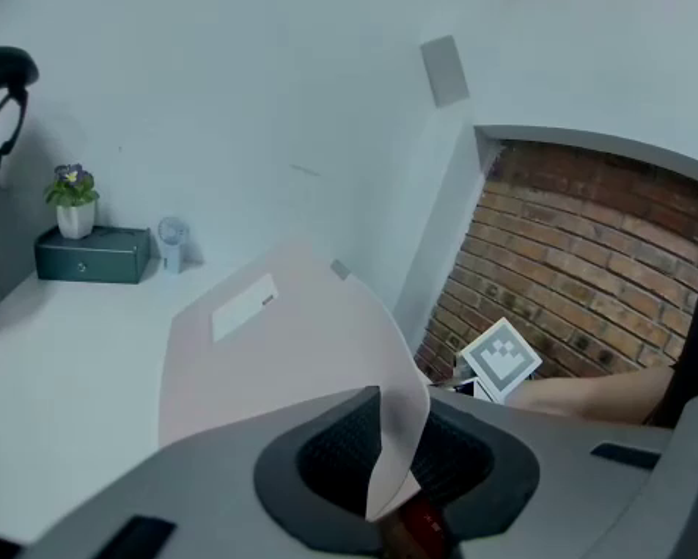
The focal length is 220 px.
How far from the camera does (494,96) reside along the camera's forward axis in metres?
0.483

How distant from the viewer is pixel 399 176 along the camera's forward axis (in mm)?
707

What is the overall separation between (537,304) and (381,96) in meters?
0.784

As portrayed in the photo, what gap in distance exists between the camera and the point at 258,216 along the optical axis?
0.577 meters

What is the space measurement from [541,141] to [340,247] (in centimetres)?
72.5

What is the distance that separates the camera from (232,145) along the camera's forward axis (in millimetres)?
472

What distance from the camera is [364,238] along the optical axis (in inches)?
29.65

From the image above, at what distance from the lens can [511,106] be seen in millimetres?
446

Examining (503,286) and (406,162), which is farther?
(406,162)

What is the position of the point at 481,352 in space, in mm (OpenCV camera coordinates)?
(131, 75, 191)

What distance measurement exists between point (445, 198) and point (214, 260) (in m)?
0.704

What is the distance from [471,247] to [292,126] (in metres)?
0.678

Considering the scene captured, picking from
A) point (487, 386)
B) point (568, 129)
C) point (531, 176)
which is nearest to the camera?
point (487, 386)

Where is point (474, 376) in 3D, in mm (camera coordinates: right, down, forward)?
(123, 98, 188)

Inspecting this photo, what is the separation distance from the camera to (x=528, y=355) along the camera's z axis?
6.75 inches

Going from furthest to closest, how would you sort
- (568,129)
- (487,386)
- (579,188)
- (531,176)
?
(531,176), (579,188), (568,129), (487,386)

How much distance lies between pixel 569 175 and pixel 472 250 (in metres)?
0.402

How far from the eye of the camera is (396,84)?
55.1 centimetres

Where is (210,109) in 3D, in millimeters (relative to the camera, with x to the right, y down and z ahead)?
(-337, -390, 409)

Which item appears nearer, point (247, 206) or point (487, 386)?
point (487, 386)

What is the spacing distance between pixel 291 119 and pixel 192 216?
345 millimetres

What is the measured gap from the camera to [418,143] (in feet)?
2.222

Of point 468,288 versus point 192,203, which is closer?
point 192,203
